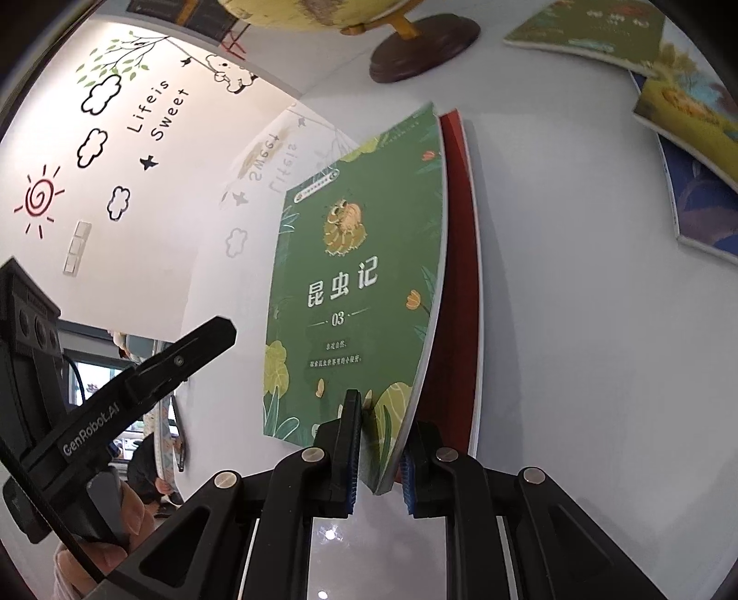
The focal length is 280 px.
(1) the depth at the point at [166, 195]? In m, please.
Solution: Close to 0.986 meters.
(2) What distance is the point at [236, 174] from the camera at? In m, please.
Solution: The depth is 0.459 meters.
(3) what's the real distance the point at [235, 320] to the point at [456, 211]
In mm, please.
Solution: 255 millimeters
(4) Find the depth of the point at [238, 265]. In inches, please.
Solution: The point at [238, 265] sits about 12.5 inches away.
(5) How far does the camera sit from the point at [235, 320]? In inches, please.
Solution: Approximately 11.4 inches.
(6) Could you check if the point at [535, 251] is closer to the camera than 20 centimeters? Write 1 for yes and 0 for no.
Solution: 1
